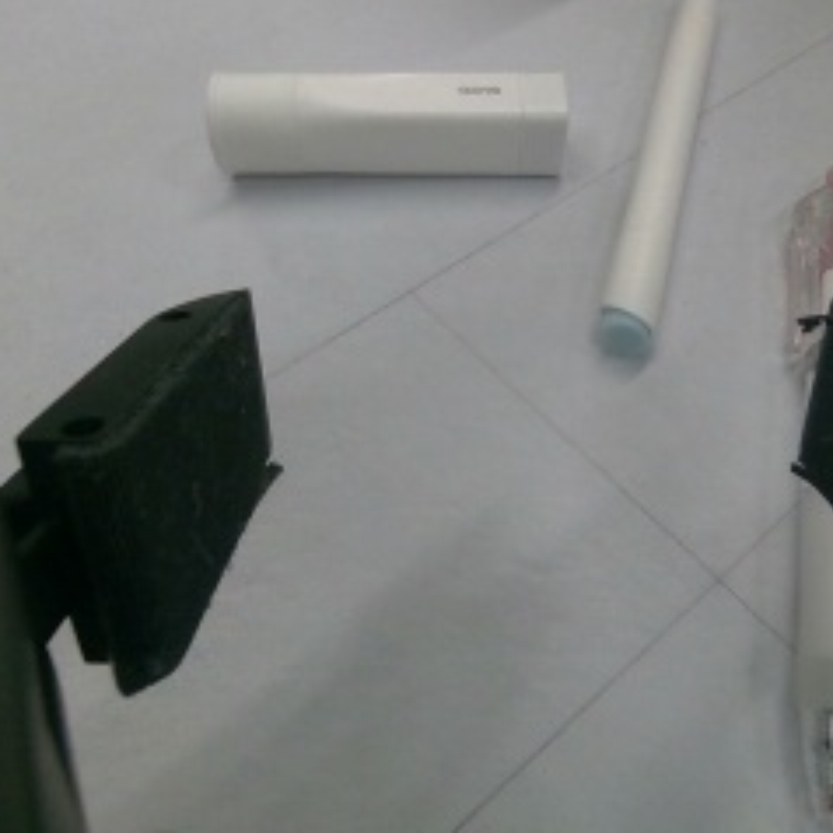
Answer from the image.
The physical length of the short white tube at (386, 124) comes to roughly 0.089 m.
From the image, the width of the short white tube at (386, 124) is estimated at 0.024 m.
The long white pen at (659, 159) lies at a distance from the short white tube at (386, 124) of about 0.069 m.
